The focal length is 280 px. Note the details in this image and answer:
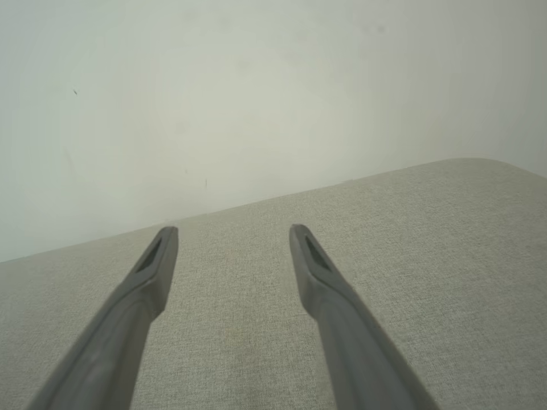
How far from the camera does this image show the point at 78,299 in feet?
0.981

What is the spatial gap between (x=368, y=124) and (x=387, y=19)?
0.179 m

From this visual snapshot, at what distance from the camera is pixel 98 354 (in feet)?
0.181

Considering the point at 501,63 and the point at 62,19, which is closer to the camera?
the point at 62,19

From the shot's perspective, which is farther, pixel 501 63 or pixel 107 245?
pixel 501 63

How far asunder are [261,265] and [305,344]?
10.6cm

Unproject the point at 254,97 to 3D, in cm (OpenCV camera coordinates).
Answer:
(-3.7, -21.0, 56.1)

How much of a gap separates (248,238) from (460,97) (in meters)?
0.524

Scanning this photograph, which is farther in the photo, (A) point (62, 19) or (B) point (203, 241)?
(A) point (62, 19)

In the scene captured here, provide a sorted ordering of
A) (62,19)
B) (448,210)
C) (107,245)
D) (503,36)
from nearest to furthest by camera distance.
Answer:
(448,210) < (107,245) < (62,19) < (503,36)

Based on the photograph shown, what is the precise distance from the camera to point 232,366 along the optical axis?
199 millimetres

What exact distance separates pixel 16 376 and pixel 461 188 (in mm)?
530

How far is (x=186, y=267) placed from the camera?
0.319 m

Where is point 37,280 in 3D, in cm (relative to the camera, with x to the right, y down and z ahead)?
(-33.9, 10.7, 35.7)

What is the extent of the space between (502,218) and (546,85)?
485mm

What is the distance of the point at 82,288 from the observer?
0.317 metres

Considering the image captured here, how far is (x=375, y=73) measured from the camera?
22.11 inches

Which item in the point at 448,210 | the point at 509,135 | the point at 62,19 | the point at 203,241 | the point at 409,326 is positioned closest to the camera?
the point at 409,326

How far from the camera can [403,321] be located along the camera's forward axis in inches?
8.37

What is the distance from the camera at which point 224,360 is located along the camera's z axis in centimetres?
20.4

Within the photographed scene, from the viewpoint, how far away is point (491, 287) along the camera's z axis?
0.747 feet

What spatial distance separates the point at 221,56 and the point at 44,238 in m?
0.614

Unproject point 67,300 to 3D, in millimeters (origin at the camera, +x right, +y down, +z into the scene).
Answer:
(-247, 115, 301)
